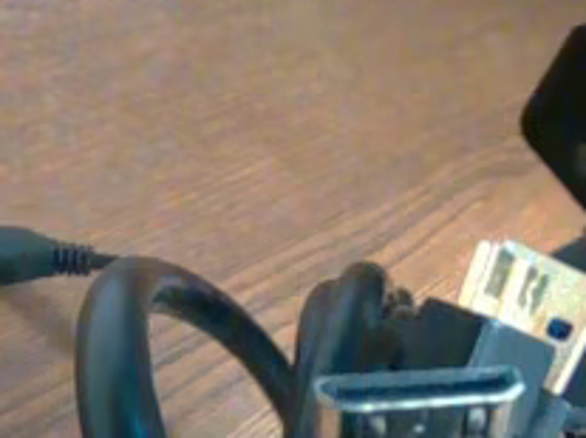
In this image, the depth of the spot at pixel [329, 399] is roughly 0.067 metres.
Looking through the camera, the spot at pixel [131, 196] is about 0.361 metres away.
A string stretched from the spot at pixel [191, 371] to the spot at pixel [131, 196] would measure 0.075 metres.
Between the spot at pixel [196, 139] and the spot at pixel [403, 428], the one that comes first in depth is the spot at pixel [403, 428].
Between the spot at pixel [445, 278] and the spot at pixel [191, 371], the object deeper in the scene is the spot at pixel [445, 278].
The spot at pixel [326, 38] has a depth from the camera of 0.495 metres.
